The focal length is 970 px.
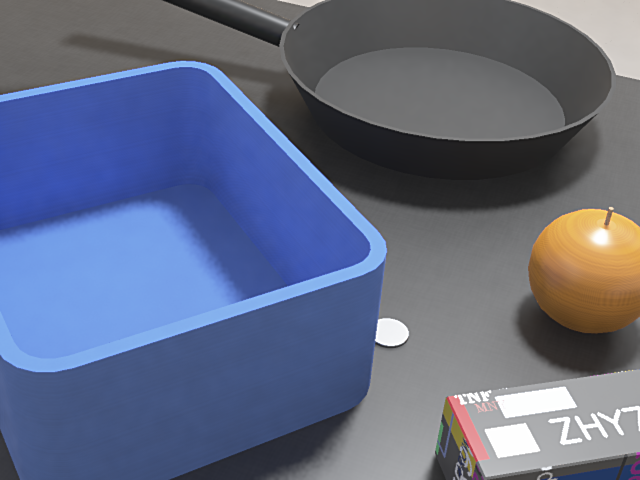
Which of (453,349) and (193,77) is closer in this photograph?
(453,349)

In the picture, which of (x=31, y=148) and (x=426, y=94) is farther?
(x=426, y=94)

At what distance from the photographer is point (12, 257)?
0.549 m

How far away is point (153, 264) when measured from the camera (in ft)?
1.808

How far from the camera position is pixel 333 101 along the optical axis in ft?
2.336

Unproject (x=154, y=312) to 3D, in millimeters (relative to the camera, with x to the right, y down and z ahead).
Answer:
(-89, 39, 519)

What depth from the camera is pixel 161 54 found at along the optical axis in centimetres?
76.5

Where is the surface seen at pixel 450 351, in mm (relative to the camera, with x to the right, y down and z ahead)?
(69, 59, 512)

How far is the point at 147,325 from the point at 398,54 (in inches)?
14.42

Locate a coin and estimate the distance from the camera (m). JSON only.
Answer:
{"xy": [391, 333], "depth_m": 0.518}

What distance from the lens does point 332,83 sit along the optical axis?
73.4 centimetres

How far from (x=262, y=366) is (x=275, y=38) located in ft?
1.186

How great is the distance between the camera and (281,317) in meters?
0.412

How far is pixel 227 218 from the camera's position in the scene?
1.937 feet

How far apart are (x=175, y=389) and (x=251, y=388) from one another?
0.039 meters

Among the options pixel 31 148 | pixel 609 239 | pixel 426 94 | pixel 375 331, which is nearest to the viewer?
pixel 375 331

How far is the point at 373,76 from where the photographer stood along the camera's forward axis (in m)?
0.747

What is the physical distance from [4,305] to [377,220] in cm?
22.7
